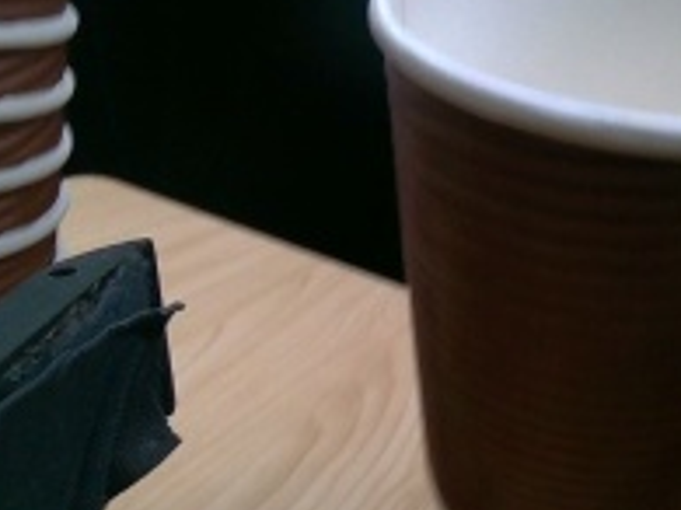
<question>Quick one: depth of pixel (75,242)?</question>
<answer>Around 58.6 cm.</answer>
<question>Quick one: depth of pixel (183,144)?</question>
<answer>Around 165.5 cm.</answer>
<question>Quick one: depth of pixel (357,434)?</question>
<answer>Around 41.5 cm.</answer>
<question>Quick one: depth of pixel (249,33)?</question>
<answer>Around 150.3 cm.</answer>
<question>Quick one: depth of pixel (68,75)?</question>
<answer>Around 18.5 cm.</answer>
